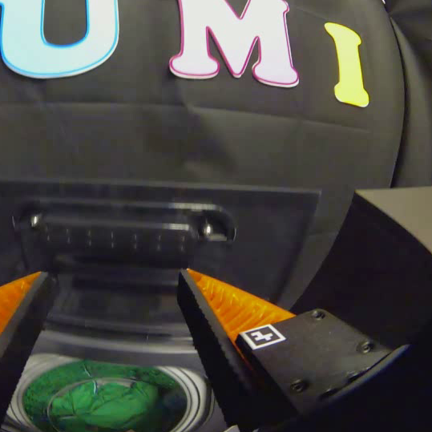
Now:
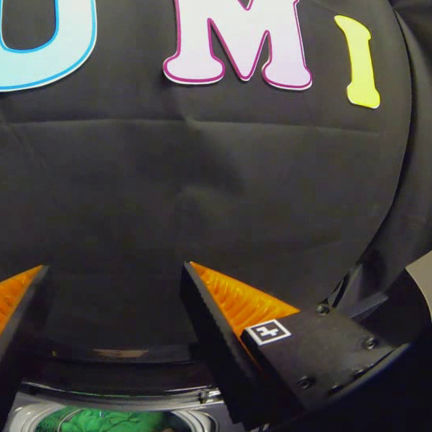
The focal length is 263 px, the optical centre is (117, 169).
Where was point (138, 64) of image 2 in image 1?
[149, 60]
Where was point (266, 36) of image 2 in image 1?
[256, 41]
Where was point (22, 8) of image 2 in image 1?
[60, 12]
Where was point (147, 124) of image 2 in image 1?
[155, 108]
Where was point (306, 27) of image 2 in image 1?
[295, 33]
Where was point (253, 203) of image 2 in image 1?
[246, 183]
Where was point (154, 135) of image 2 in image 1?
[160, 117]
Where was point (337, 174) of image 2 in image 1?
[327, 163]
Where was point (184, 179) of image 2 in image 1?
[185, 156]
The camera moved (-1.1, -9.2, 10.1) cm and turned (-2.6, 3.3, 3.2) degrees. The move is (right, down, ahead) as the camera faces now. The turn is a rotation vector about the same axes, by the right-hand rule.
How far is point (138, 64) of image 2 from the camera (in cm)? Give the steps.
In image 1: (149, 60)
Lens distortion: too large to triangulate
Depth: about 42.2 cm
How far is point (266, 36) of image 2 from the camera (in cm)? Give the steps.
In image 1: (256, 41)
Lens distortion: too large to triangulate
Depth: about 40.3 cm
